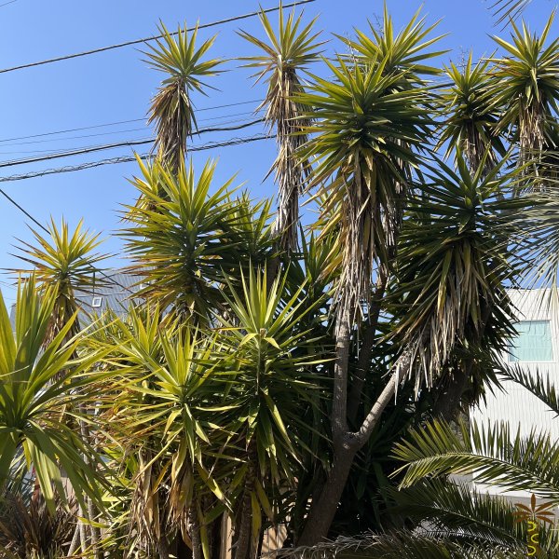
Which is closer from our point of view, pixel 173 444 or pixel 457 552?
pixel 457 552

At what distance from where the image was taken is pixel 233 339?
611 centimetres

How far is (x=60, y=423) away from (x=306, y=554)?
2.75 m

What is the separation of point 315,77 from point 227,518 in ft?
14.6

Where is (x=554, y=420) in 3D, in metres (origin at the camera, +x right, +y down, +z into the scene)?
(6.75, 3.46, 17.27)

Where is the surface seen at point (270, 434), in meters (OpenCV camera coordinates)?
(-0.07, 1.25, 5.67)

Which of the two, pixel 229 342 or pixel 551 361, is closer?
pixel 229 342

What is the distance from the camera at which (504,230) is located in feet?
19.5

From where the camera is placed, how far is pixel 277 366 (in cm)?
597

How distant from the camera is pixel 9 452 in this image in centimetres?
369

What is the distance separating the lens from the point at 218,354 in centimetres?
600

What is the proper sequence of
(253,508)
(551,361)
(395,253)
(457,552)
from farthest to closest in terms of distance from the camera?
(551,361), (395,253), (253,508), (457,552)

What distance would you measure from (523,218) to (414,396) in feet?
12.1

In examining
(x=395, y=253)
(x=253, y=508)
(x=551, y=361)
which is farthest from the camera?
(x=551, y=361)

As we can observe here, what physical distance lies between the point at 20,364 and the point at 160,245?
3160 mm

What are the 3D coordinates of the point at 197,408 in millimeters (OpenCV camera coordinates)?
(-675, 1057, 5770)

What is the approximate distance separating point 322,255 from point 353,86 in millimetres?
1831

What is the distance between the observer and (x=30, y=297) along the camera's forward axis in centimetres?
412

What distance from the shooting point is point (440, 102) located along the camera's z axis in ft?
24.1

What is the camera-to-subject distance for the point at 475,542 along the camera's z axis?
5297mm

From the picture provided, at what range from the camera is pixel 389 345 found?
7469mm

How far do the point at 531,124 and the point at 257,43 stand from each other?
3134mm

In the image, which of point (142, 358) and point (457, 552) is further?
point (142, 358)
